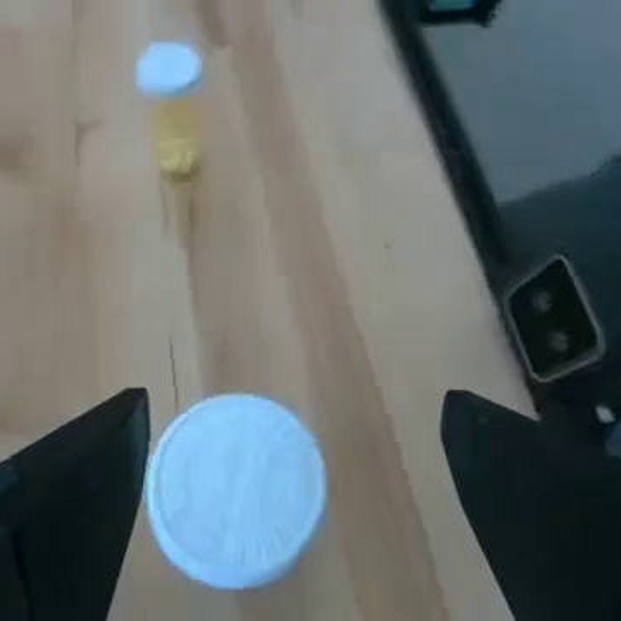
Given the small yellow bottle and the white cap at (x=237, y=485), the closer one to the gripper is the white cap.
